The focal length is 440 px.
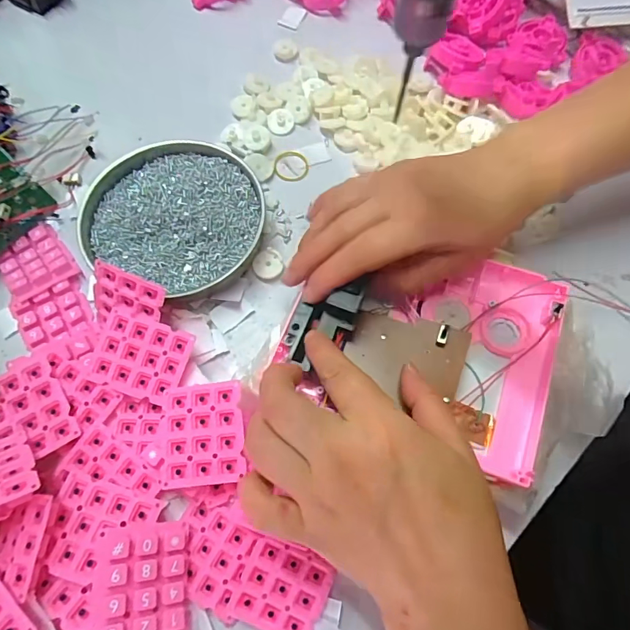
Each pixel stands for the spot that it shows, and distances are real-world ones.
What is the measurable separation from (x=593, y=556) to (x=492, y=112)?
1.126 ft

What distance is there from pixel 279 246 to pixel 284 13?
0.878 ft

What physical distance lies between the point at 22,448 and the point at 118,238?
0.521ft

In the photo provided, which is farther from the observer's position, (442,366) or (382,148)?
(382,148)

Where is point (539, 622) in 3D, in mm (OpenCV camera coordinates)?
(142, 196, 281)

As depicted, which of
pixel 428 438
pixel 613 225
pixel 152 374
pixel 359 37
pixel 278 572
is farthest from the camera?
pixel 359 37

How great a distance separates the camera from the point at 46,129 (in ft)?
1.24

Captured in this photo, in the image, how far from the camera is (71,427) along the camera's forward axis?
0.904 feet

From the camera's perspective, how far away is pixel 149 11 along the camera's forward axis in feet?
1.45

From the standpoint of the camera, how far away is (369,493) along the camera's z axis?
0.637ft

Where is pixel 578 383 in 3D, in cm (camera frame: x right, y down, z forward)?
(16.5, 4.3, 27.7)

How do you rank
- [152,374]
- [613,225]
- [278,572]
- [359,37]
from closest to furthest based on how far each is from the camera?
1. [278,572]
2. [152,374]
3. [613,225]
4. [359,37]

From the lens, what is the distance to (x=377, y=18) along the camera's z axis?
1.458 ft

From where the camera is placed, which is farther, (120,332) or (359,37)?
(359,37)

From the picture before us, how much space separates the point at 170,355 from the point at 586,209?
1.129 ft

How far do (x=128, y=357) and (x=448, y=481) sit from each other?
0.21 m

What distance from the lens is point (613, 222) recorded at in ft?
1.18

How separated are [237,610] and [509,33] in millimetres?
513

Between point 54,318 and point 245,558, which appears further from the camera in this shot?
point 54,318

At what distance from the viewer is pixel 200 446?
0.27 metres

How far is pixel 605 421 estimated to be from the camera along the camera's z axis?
0.892 ft

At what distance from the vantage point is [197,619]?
0.840 feet

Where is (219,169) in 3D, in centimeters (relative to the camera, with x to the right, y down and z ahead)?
(-7.6, -11.6, 35.1)
